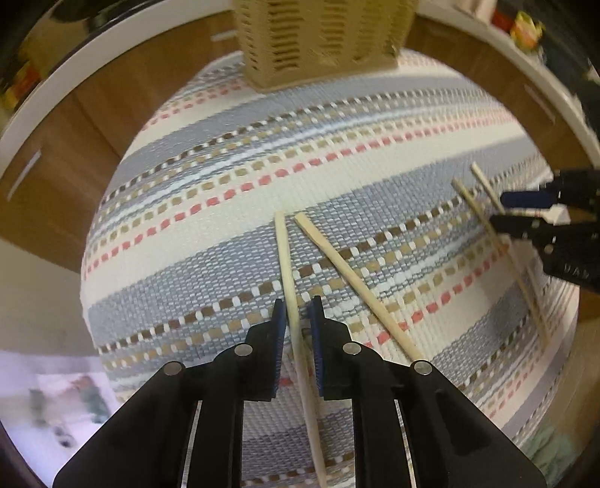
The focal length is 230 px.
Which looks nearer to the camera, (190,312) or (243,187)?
(190,312)

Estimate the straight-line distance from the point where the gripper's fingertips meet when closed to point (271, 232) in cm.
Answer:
5.0

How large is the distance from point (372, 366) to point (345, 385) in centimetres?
1.1

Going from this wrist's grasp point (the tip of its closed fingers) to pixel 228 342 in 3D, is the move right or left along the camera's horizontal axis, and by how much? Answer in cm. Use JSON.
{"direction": "left", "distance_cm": 4.2}

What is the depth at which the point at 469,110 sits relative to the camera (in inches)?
7.50

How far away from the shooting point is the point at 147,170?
16.0cm

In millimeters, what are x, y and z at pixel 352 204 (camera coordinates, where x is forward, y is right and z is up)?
(150, 35, 30)

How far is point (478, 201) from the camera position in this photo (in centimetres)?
15.3

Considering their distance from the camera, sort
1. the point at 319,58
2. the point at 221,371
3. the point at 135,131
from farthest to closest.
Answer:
1. the point at 135,131
2. the point at 319,58
3. the point at 221,371

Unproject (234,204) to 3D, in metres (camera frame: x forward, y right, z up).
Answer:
(0.150, -0.044, 0.030)

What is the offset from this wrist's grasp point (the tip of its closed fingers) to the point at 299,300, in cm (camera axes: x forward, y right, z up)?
(0.2, 0.0, 0.5)

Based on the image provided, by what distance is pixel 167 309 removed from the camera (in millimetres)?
129

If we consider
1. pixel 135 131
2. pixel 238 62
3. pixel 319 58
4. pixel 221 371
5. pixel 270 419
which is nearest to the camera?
pixel 221 371

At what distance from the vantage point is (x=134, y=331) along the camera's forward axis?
12.3 cm

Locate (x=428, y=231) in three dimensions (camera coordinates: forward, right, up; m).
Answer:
(0.145, 0.091, 0.013)

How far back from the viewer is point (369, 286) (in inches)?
5.31

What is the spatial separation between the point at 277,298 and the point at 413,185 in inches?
5.03

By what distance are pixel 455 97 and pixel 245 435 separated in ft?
1.30

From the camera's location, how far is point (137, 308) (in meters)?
0.13

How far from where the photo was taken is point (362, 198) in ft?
0.50

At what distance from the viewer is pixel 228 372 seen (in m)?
0.06

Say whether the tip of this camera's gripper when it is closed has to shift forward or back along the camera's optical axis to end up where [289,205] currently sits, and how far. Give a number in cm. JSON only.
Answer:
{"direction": "forward", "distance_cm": 1.9}

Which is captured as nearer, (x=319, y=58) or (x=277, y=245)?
(x=277, y=245)

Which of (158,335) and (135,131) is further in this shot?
(135,131)

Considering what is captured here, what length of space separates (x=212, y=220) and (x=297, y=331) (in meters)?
0.09

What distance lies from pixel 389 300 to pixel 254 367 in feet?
0.31

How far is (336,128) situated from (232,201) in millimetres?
102
